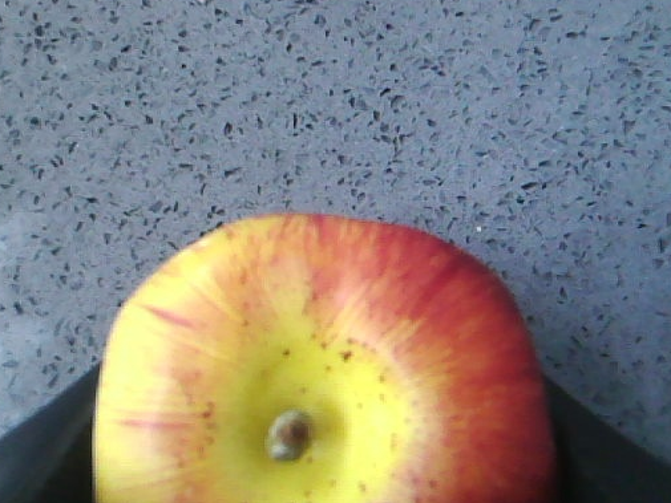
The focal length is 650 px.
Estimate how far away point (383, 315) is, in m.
0.083
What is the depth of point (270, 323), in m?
0.085
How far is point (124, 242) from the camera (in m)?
0.154
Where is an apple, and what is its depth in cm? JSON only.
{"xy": [320, 402], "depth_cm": 8.3}
